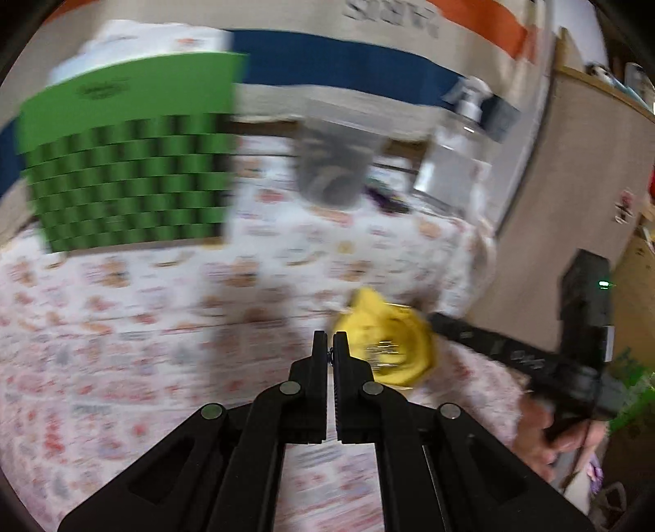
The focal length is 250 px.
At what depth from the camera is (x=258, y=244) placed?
222mm

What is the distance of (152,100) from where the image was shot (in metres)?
0.09

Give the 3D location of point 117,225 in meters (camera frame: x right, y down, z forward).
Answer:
(-0.152, -0.035, 0.134)

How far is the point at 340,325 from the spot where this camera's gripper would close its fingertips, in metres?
0.15

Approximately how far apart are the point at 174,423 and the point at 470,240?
440 millimetres

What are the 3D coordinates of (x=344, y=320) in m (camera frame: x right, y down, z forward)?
(0.021, 0.054, 0.285)

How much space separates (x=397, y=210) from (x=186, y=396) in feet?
1.02

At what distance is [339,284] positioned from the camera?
1.001 feet

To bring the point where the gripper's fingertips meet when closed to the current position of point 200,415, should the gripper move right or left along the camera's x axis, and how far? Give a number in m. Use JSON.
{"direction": "left", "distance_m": 0.038}

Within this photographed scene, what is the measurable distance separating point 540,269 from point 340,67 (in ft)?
1.30

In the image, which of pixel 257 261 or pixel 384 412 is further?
pixel 257 261

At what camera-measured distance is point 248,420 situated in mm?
61

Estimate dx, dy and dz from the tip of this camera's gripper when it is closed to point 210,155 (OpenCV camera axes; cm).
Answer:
(-7.2, -10.9, 0.3)

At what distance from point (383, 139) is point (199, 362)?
298 mm

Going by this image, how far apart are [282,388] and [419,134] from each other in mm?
328

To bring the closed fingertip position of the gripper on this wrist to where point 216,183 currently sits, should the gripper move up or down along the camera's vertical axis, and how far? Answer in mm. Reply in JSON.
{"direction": "up", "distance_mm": 95}

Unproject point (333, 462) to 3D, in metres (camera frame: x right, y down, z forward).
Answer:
(0.007, 0.174, 0.184)

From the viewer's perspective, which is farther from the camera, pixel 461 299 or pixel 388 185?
pixel 461 299

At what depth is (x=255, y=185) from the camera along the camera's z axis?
0.25 meters

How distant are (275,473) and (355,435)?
0.03 m

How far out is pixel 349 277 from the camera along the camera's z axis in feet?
1.00

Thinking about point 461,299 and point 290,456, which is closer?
point 290,456

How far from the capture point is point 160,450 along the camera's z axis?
1.73 inches

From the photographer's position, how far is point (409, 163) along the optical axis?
36.0 centimetres

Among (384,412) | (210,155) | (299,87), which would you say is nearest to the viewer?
(384,412)

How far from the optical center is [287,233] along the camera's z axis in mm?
229

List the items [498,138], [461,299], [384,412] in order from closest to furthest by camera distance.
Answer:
[384,412]
[498,138]
[461,299]
